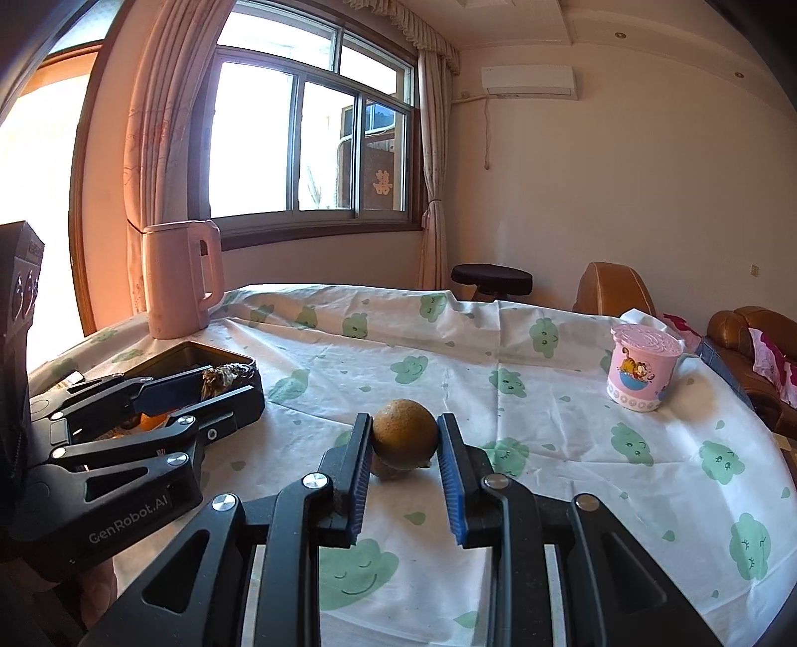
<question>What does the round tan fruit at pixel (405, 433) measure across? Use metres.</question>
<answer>About 0.02 m, judging by the image.</answer>
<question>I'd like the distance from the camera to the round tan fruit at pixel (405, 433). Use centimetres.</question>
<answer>Close to 10 cm.</answer>
